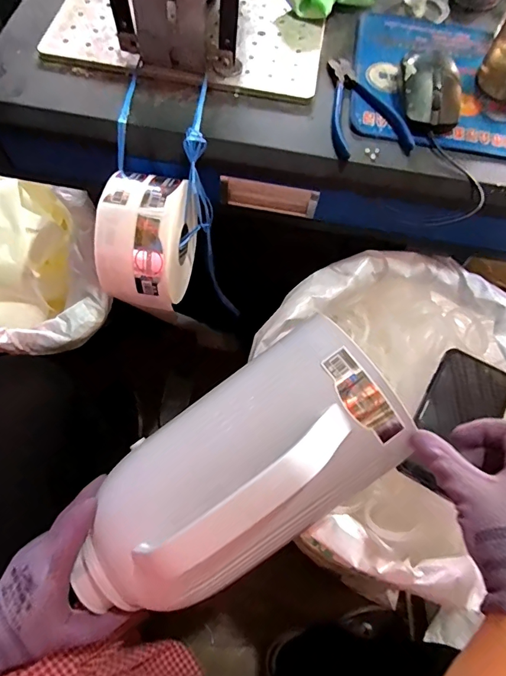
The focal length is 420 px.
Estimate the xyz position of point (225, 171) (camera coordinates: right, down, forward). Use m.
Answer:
(-0.029, -0.175, 0.447)

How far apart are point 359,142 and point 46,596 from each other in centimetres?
51.9

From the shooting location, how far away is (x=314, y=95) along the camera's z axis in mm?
452

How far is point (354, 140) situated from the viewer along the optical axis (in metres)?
0.431

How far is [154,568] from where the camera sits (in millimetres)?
308

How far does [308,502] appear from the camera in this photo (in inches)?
14.08

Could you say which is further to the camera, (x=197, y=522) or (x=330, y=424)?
(x=330, y=424)

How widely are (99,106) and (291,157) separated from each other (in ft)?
0.653

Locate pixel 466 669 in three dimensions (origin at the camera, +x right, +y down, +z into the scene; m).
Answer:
(0.141, 0.218, 0.280)

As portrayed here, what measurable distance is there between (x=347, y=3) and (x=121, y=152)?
334mm

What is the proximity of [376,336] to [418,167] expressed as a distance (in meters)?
0.234

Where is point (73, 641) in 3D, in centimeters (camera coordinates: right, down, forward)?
(-16.2, 27.3, 38.2)

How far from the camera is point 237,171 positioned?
1.464ft

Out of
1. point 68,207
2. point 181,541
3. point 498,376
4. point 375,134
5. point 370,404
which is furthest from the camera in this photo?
point 68,207

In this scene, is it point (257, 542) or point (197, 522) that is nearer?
point (197, 522)

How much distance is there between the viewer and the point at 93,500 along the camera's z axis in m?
0.388

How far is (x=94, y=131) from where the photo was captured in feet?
1.408

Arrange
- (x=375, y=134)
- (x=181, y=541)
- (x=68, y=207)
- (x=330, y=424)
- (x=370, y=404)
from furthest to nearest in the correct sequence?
(x=68, y=207), (x=375, y=134), (x=370, y=404), (x=330, y=424), (x=181, y=541)

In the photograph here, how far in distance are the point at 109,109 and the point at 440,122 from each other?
0.333 m

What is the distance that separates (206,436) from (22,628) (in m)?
0.234

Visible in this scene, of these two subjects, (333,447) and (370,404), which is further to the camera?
(370,404)

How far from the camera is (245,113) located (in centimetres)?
44.3

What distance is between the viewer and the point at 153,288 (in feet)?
1.404
